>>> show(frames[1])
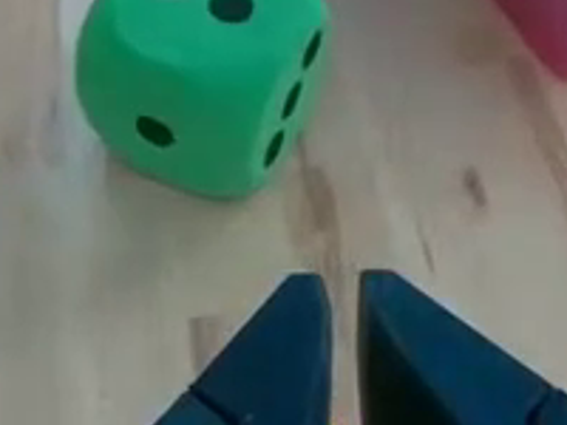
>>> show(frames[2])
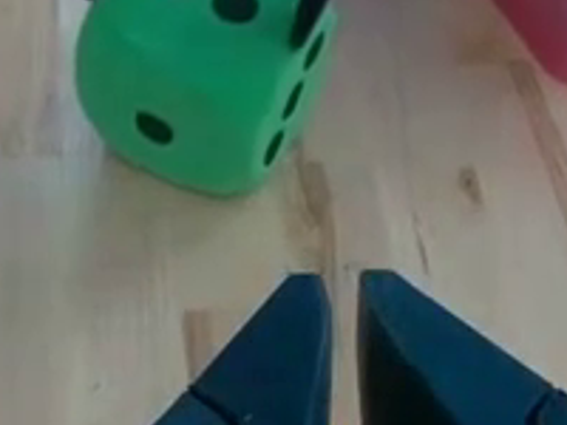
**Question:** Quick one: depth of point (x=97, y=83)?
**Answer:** 0.353 m

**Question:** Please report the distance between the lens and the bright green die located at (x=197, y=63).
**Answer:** 0.330 m

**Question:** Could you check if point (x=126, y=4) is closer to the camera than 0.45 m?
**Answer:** Yes

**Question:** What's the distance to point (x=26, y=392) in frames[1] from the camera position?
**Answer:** 0.344 m

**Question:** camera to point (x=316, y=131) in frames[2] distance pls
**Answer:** 0.410 m

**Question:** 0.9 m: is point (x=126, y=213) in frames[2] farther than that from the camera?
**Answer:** No

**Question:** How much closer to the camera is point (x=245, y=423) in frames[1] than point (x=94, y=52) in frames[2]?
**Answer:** 0.274 m

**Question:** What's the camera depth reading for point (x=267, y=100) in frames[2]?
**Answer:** 0.336 m

